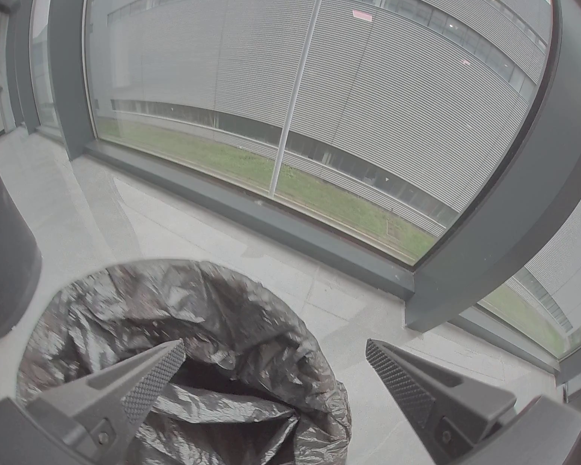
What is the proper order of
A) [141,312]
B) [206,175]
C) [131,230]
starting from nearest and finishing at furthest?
[141,312]
[131,230]
[206,175]

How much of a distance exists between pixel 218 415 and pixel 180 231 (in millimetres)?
436

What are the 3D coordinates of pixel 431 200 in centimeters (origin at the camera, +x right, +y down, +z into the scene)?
(32.2, -7.5, 39.3)

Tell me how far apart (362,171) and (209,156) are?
16.46 inches

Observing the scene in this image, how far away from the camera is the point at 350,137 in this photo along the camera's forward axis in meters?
0.39

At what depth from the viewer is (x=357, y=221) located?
1.612 ft

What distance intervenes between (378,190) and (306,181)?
173mm

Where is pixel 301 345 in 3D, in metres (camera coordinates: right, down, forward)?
(0.008, 0.073, 0.116)

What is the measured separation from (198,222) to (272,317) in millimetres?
430

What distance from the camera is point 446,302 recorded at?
1.081 feet

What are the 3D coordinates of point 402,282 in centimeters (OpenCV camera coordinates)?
(29.2, 12.3, 45.9)

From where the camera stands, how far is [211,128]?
0.47 m

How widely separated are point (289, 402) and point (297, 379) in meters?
0.03

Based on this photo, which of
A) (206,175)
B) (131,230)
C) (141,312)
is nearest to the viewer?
(141,312)

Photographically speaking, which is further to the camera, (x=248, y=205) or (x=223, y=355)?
(x=248, y=205)

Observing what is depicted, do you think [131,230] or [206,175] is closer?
[131,230]

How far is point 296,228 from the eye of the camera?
495 mm

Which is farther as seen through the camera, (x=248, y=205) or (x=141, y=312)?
(x=248, y=205)

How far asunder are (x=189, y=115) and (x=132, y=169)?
0.30 m

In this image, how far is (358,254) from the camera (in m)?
0.49

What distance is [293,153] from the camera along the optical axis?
0.45m

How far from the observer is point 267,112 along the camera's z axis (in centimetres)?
40.7

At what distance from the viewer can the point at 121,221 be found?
0.41m
